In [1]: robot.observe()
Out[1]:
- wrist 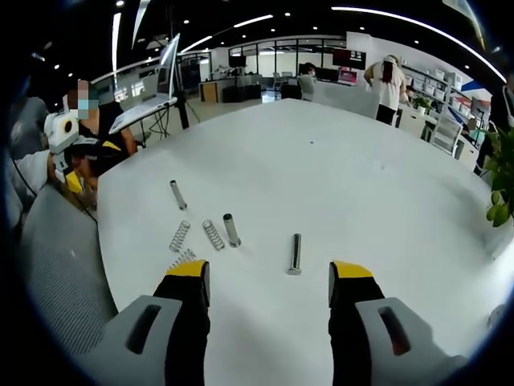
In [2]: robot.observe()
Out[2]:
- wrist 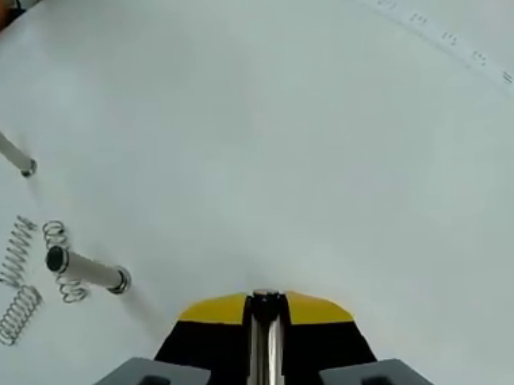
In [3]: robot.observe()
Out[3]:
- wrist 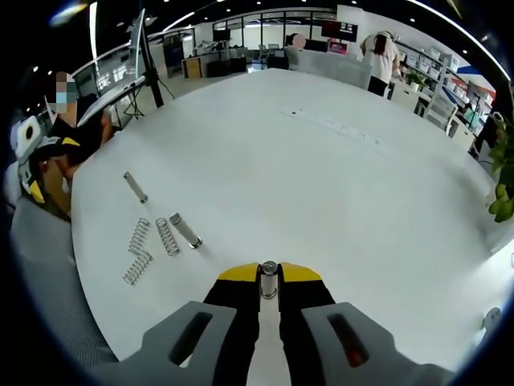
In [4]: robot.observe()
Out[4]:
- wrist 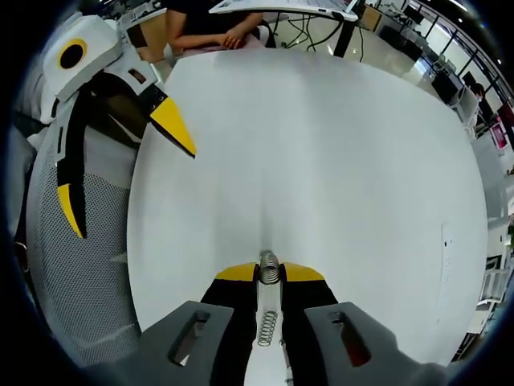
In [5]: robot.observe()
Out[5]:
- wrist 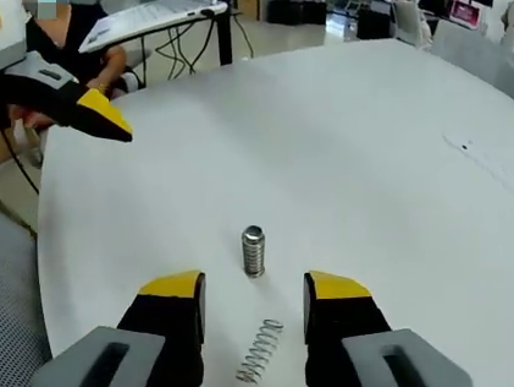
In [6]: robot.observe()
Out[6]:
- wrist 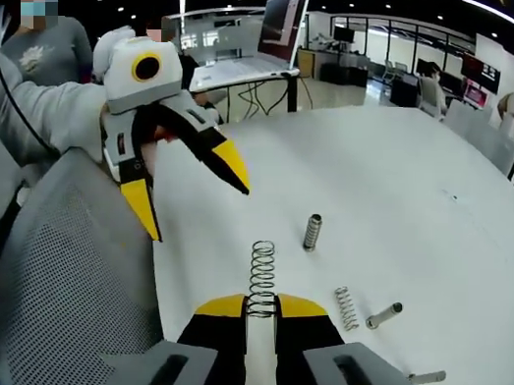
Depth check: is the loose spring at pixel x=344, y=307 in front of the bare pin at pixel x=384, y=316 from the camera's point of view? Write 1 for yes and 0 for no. 0
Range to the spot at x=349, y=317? about 18.1 cm
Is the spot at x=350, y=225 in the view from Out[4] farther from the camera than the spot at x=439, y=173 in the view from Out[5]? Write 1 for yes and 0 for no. 0
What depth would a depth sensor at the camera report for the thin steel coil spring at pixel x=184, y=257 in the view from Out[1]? about 21.0 cm
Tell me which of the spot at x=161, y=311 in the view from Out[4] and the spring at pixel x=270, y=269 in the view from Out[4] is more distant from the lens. the spot at x=161, y=311 in the view from Out[4]
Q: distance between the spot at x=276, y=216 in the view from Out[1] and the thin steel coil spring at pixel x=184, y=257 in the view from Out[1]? about 15.5 cm
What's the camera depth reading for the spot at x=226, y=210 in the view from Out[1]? about 28.0 cm
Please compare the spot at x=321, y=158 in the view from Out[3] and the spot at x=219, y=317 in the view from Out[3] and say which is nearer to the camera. the spot at x=219, y=317 in the view from Out[3]
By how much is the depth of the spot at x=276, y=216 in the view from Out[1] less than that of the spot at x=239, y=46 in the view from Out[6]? 389.0 cm
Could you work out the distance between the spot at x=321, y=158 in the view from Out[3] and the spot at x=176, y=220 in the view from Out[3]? about 24.3 cm
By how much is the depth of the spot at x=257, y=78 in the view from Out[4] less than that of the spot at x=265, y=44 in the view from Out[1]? 393.7 cm
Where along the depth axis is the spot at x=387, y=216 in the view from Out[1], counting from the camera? about 25.1 cm
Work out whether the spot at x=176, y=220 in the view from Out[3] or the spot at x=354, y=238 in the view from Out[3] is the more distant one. the spot at x=354, y=238 in the view from Out[3]
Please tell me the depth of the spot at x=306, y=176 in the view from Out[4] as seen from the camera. about 21.5 cm
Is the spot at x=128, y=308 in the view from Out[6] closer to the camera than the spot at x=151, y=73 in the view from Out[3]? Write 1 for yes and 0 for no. 1
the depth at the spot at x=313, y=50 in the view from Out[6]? about 422.5 cm
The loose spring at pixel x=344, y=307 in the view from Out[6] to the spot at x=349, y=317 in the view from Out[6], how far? about 1.5 cm
